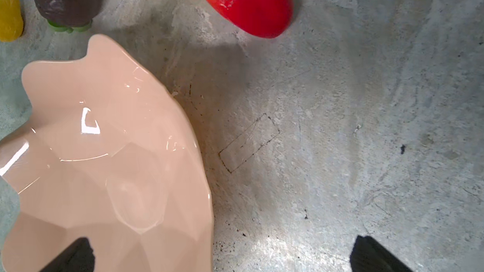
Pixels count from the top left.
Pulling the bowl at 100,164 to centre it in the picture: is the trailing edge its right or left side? left
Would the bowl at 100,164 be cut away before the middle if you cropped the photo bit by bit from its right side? no
